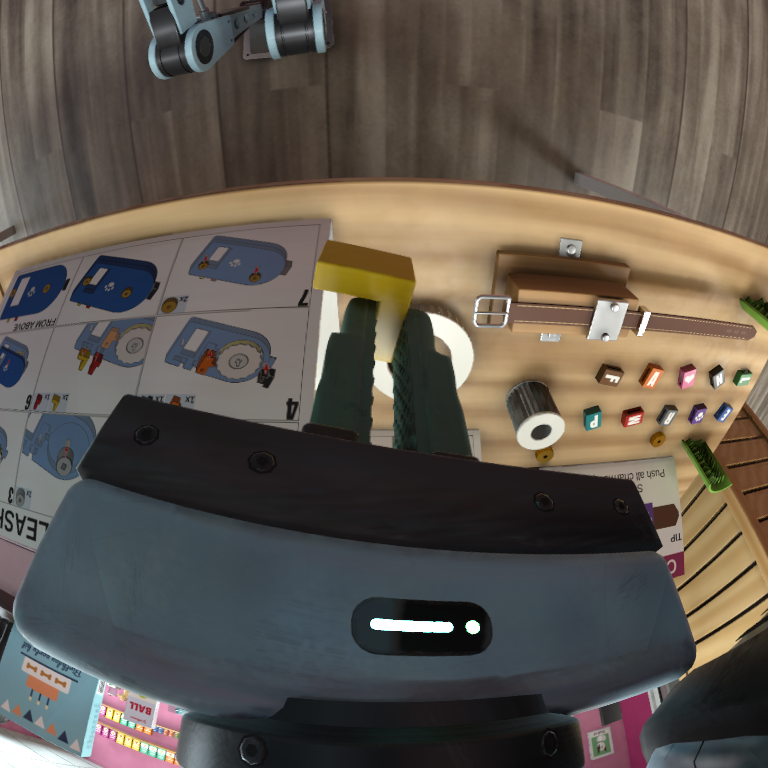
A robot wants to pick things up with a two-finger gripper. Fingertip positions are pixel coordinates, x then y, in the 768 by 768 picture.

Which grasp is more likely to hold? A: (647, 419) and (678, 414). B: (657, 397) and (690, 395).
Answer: A

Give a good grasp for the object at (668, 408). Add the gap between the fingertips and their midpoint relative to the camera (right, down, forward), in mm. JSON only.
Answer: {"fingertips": [[649, 414], [682, 411]], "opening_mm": 68, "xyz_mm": [408, 42, 459]}

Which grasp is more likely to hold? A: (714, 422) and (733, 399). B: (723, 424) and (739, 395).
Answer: A

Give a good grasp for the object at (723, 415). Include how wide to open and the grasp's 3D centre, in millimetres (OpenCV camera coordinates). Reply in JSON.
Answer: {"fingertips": [[711, 424], [729, 394]], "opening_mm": 62, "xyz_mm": [536, 41, 458]}

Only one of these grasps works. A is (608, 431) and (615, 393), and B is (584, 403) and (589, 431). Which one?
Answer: B

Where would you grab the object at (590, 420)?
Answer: [[575, 421], [605, 412]]

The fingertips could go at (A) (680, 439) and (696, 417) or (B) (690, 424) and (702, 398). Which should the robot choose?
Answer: B

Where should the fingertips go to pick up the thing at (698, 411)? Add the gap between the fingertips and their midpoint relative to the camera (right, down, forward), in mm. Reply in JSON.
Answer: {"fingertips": [[680, 418], [712, 400]], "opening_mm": 64, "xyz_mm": [473, 38, 456]}

